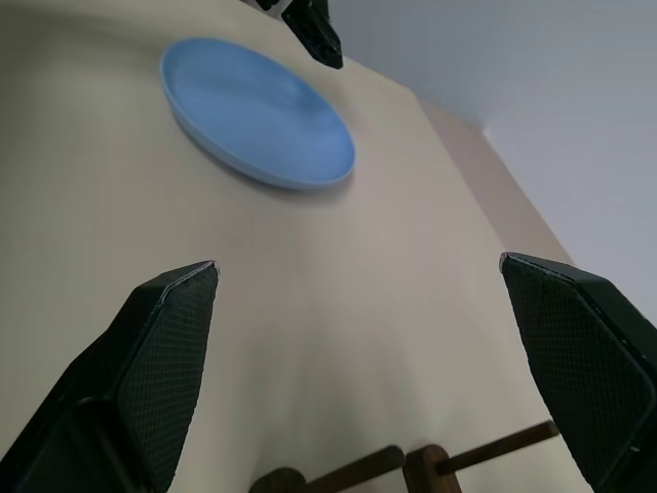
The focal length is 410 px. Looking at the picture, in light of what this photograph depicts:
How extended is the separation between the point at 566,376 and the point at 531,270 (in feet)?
0.07

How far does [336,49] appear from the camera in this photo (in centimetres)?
36.7

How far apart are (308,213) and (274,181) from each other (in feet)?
0.14

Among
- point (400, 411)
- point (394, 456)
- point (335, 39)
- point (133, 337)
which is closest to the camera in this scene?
point (133, 337)

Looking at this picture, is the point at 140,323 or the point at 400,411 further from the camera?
the point at 400,411

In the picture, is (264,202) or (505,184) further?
(505,184)

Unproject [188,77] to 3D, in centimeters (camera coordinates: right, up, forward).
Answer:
(-11.9, 14.9, 35.6)

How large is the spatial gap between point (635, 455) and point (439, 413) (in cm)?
23.9

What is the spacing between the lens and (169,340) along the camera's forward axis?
0.07 meters

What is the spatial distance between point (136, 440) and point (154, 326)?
1.7 centimetres

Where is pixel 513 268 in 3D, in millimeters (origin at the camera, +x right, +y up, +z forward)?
(45, -5, 95)

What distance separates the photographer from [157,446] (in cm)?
6.7

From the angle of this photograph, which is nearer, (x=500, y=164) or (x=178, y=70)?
(x=178, y=70)

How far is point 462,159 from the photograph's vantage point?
651mm

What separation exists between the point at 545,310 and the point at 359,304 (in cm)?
23.0

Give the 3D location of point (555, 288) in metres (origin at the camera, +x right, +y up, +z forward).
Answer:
(0.045, -0.008, 0.077)

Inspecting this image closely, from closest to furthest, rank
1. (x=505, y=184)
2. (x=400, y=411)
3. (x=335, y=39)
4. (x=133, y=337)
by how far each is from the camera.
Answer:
(x=133, y=337)
(x=400, y=411)
(x=335, y=39)
(x=505, y=184)

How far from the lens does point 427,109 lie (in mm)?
720

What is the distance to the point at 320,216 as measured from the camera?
351mm

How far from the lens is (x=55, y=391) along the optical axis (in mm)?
57

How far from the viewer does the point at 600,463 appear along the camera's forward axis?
6.6 cm

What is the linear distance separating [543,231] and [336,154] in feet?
1.38

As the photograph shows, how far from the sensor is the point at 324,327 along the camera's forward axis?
0.906 feet
